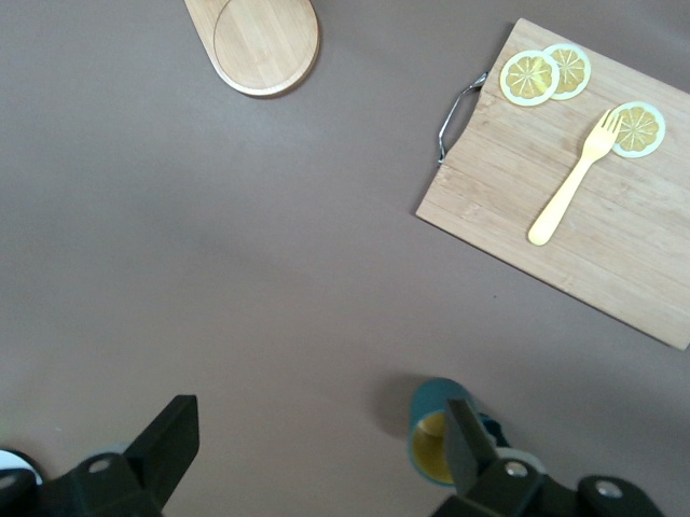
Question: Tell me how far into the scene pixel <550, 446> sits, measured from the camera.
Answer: Maybe 50 cm.

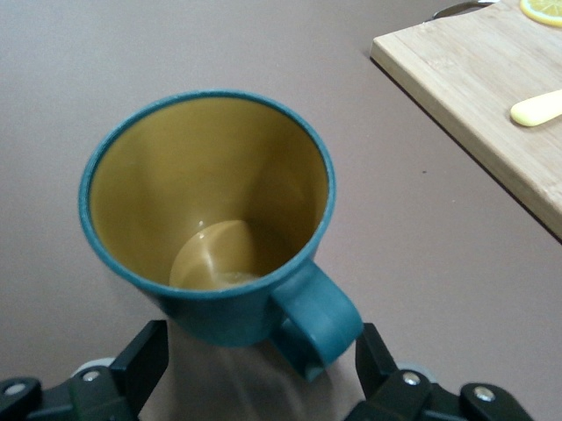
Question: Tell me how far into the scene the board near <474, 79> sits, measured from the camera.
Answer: Maybe 27 cm.

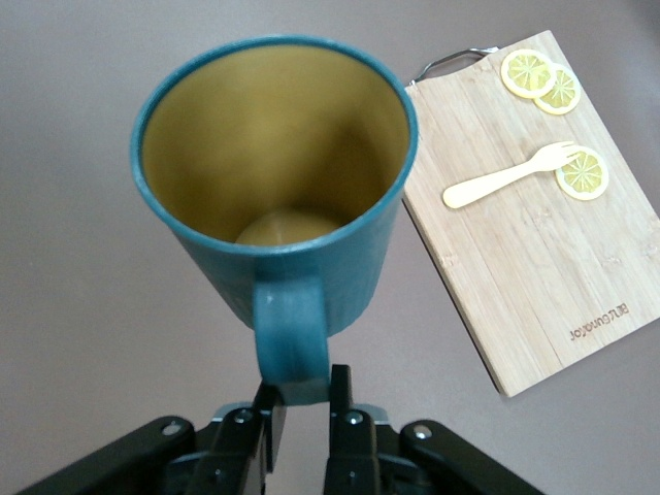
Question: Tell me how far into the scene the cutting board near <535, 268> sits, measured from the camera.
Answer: Maybe 40 cm.

